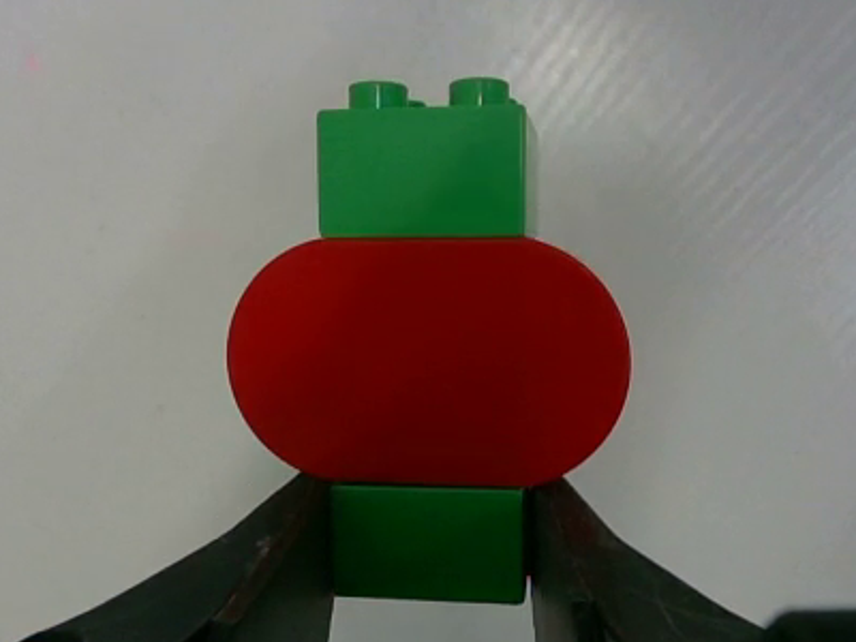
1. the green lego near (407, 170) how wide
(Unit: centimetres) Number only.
1.7
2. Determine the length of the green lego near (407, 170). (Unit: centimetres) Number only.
3.0
